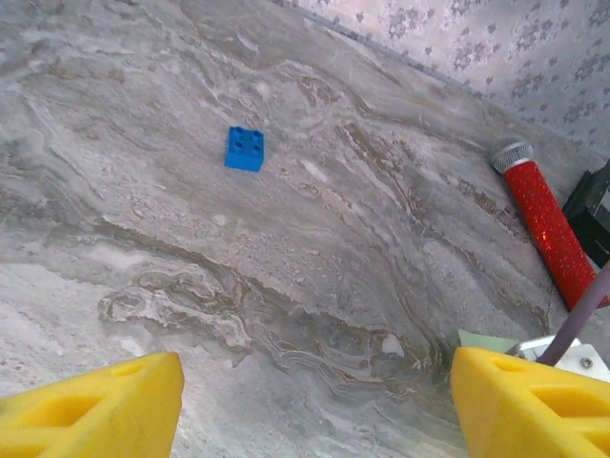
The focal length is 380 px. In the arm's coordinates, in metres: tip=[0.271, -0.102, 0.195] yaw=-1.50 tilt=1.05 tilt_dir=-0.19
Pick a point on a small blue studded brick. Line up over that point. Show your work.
Small blue studded brick: pixel (245, 149)
Going straight down, the gripper lands at: (199, 420)
Gap right in the image ≈ 0.004 m
Gap up in the image ≈ 0.213 m
Image right, in the arm's axes = (cos(yaw), sin(yaw)) = (cos(-1.50), sin(-1.50)) = (0.071, -0.997)
Image up, in the arm's axes = (-sin(yaw), cos(yaw)) = (0.997, 0.071)
Move = gap right × image right + gap up × image up = 0.004 × (0.071, -0.997) + 0.213 × (0.997, 0.071) = (0.213, 0.011) m
Goal = tip + move = (0.271, -0.102) + (0.213, 0.011) = (0.484, -0.091) m
Length of the move = √(0.213² + 0.011²) = 0.213 m
Lined up before the move (within 0.02 m)? 0.213 ≥ 0.02, so no
